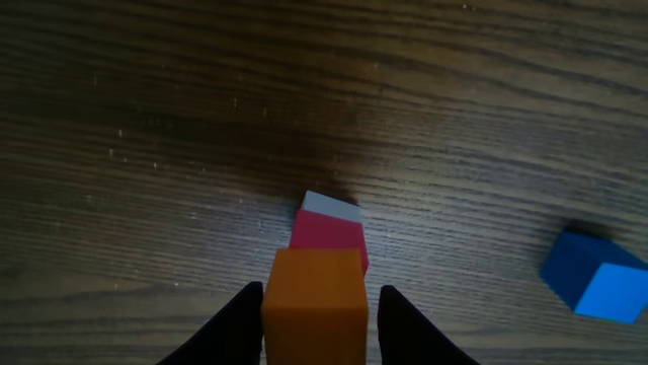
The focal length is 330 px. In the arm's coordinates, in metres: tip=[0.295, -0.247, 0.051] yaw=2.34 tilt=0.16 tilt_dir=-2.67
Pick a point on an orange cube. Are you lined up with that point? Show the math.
Orange cube: at (314, 309)
Where the gripper would land: (317, 305)
Gap right in the picture ~ 0.001 m
Gap up in the picture ~ 0.012 m
Picture right, in the arm's axes = (cos(yaw), sin(yaw)) = (cos(2.34), sin(2.34)) = (-0.696, 0.718)
Picture up, in the arm's axes = (-sin(yaw), cos(yaw)) = (-0.718, -0.696)
Move = gap right * picture right + gap up * picture up = 0.001 * (-0.696, 0.718) + 0.012 * (-0.718, -0.696) = (-0.009, -0.008) m
New position = tip + move = (0.295, -0.247) + (-0.009, -0.008) = (0.286, -0.255) m
Length of the move = sqrt((-0.009)**2 + (-0.008)**2) = 0.012 m
Lined up (within 0.02 m)? 0.012 < 0.02, so yes
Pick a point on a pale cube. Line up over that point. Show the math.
Pale cube: at (332, 206)
Where the gripper would land: (317, 305)
Gap right in the picture ~ 0.006 m
Gap up in the picture ~ 0.011 m
Picture right, in the arm's axes = (cos(yaw), sin(yaw)) = (cos(2.34), sin(2.34)) = (-0.696, 0.718)
Picture up, in the arm's axes = (-sin(yaw), cos(yaw)) = (-0.718, -0.696)
Move = gap right * picture right + gap up * picture up = 0.006 * (-0.696, 0.718) + 0.011 * (-0.718, -0.696) = (-0.012, -0.003) m
New position = tip + move = (0.295, -0.247) + (-0.012, -0.003) = (0.283, -0.250) m
Length of the move = sqrt((-0.012)**2 + (-0.003)**2) = 0.012 m
Lined up already (within 0.02 m)? 0.012 < 0.02, so yes
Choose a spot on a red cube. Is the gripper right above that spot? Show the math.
Red cube: at (328, 233)
Where the gripper would land: (317, 305)
Gap right in the picture ~ 0.004 m
Gap up in the picture ~ 0.010 m
Picture right, in the arm's axes = (cos(yaw), sin(yaw)) = (cos(2.34), sin(2.34)) = (-0.696, 0.718)
Picture up, in the arm's axes = (-sin(yaw), cos(yaw)) = (-0.718, -0.696)
Move = gap right * picture right + gap up * picture up = 0.004 * (-0.696, 0.718) + 0.010 * (-0.718, -0.696) = (-0.010, -0.004) m
New position = tip + move = (0.295, -0.247) + (-0.010, -0.004) = (0.285, -0.251) m
Length of the move = sqrt((-0.010)**2 + (-0.004)**2) = 0.011 m
Lined up (within 0.02 m)? 0.011 < 0.02, so yes
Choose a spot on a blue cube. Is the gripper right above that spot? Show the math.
Blue cube: at (595, 276)
Where the gripper would land: (317, 305)
Gap right in the picture ~ 0.113 m
Gap up in the picture ~ -0.013 m, after correcting for the viewing angle (in raw pixels, the point is above the landing spot)
Picture right, in the arm's axes = (cos(yaw), sin(yaw)) = (cos(2.34), sin(2.34)) = (-0.696, 0.718)
Picture up, in the arm's axes = (-sin(yaw), cos(yaw)) = (-0.718, -0.696)
Move = gap right * picture right + gap up * picture up = 0.113 * (-0.696, 0.718) + (-0.013) * (-0.718, -0.696) = (-0.069, 0.090) m
New position = tip + move = (0.295, -0.247) + (-0.069, 0.090) = (0.226, -0.157) m
Length of the move = sqrt((-0.069)**2 + 0.090**2) = 0.113 m
Lined up (within 0.02 m)? 0.113 >= 0.02, so no
